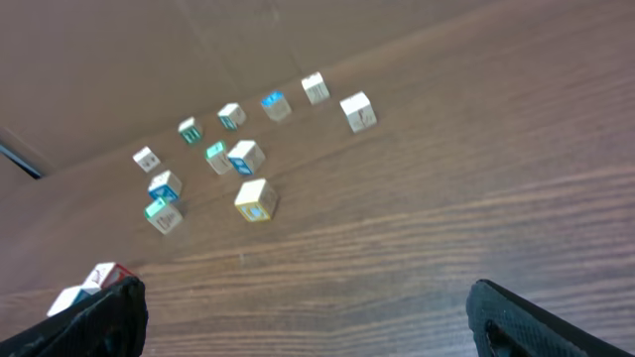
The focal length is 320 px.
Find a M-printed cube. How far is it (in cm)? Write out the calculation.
Pixel: (245, 157)
Edges: (235, 145), (257, 168)
Apparent span = √((257 − 235)² + (168 − 145)²) = 32 px
Actual span ≈ 4.1 cm
Distance from the camera = focal length × actual span ÷ apparent span = 320 × 4.1 ÷ 32 = 41.0 cm
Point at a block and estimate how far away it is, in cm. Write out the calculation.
Pixel: (256, 198)
Edges: (243, 184), (270, 218)
Apparent span = √((270 − 243)² + (218 − 184)²) = 43 px
Actual span ≈ 4.7 cm
Distance from the camera = focal length × actual span ÷ apparent span = 320 × 4.7 ÷ 43 = 35.0 cm
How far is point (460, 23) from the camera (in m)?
0.478
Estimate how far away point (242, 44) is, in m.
0.569
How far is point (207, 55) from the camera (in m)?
0.592
